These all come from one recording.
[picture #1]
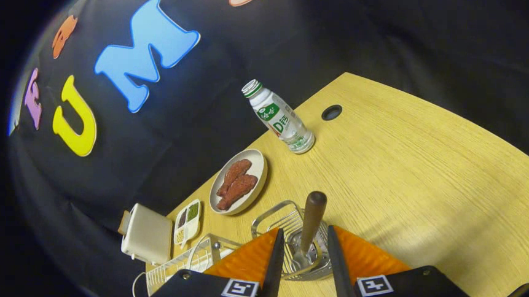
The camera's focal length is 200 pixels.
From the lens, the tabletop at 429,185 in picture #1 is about 20.1 cm away.
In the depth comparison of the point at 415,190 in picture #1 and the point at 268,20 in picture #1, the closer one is the point at 415,190 in picture #1.
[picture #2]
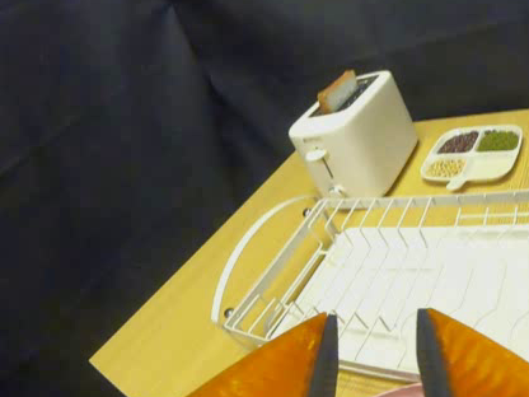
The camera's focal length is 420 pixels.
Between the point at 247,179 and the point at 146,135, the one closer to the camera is the point at 146,135.
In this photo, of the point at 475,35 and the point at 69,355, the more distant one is the point at 69,355.
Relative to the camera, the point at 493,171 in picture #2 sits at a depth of 54.9 cm.
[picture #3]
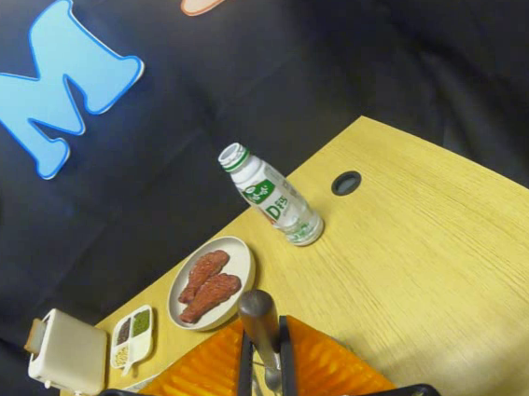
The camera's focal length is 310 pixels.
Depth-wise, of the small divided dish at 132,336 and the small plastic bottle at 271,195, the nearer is the small plastic bottle.
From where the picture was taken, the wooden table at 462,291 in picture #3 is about 26.1 cm away.
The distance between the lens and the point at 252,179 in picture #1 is 49.5 cm.
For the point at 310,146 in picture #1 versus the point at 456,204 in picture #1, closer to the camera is the point at 456,204 in picture #1.
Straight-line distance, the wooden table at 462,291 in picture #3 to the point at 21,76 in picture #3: 87.8 cm.
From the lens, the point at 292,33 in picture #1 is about 53.1 cm away.
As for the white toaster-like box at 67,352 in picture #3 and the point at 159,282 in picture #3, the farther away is the point at 159,282 in picture #3.
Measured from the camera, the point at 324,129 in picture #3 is 68.2 cm away.
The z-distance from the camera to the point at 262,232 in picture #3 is 60.6 cm.
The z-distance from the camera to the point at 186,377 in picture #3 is 8.4 cm.
